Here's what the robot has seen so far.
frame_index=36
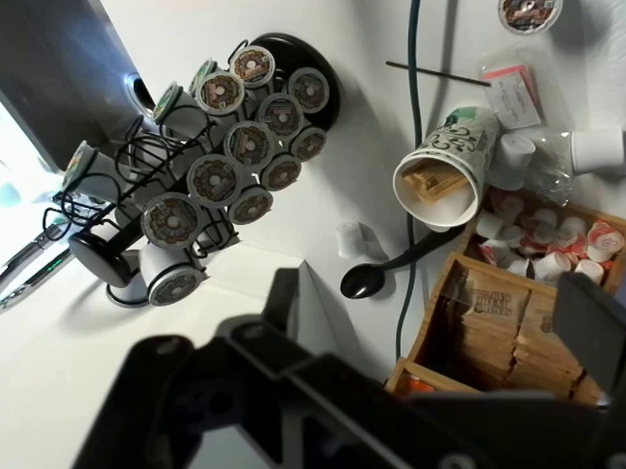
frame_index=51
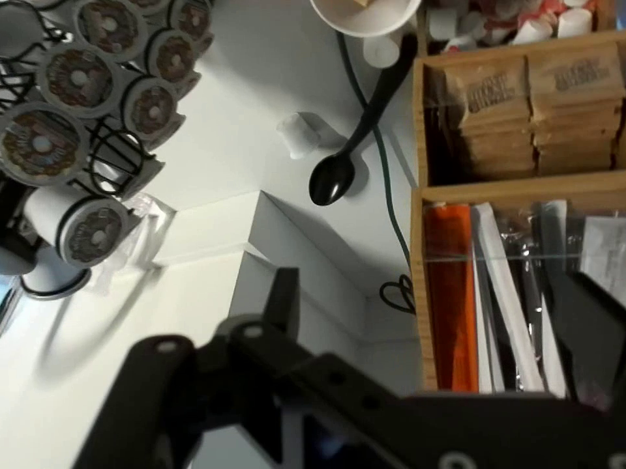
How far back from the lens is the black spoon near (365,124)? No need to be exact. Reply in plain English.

Around 0.60 meters.

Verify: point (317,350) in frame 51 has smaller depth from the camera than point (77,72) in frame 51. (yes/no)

No.

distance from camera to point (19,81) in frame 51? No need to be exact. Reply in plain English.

About 0.38 meters from the camera.

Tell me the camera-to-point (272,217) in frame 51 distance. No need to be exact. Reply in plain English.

The camera is 0.80 meters from point (272,217) in frame 51.

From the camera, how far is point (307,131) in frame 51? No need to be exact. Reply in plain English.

I'd say 0.63 meters.

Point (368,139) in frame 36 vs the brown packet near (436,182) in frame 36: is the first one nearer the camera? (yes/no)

No.

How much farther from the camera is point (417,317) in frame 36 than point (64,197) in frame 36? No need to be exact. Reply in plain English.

My estimate is 0.39 meters.

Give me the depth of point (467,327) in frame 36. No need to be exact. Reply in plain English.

Roughly 0.49 meters from the viewpoint.

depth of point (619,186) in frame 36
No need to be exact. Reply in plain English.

Somewhere near 0.49 meters.

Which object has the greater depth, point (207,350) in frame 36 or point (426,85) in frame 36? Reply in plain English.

It would be point (426,85) in frame 36.

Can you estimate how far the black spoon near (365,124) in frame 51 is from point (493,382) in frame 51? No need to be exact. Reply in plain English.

~0.36 meters

